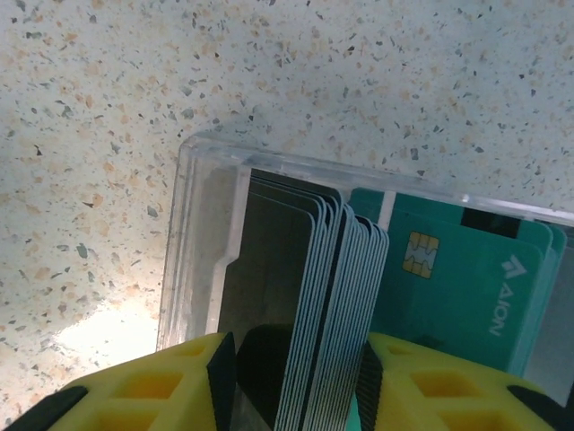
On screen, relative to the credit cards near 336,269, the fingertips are lower.
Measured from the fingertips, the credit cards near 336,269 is 3.2 cm away.
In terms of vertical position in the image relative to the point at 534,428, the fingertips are further up.
